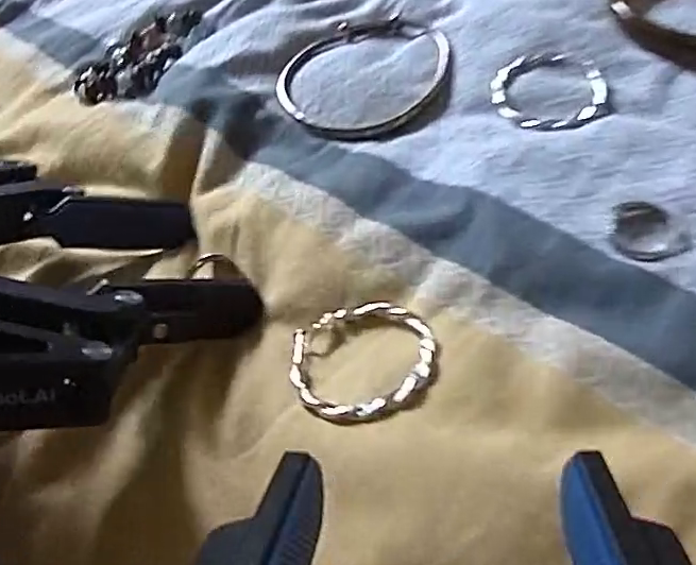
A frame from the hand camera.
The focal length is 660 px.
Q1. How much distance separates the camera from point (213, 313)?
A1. Roughly 18.3 cm from the viewpoint.

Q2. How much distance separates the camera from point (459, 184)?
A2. Roughly 20.0 cm from the viewpoint.

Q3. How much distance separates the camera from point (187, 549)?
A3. Roughly 14.4 cm from the viewpoint.

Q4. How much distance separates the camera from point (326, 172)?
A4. Roughly 22.0 cm from the viewpoint.

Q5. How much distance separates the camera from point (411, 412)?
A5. Roughly 15.5 cm from the viewpoint.

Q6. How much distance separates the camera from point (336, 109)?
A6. Roughly 24.0 cm from the viewpoint.

